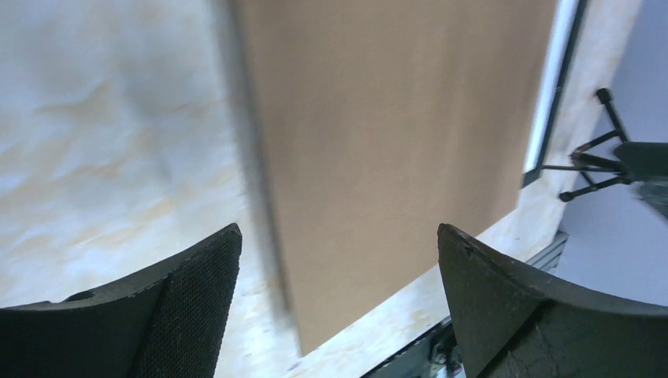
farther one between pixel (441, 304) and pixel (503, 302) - pixel (441, 304)
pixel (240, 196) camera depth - 195 millimeters
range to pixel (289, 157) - 194 millimeters
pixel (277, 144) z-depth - 187 millimeters
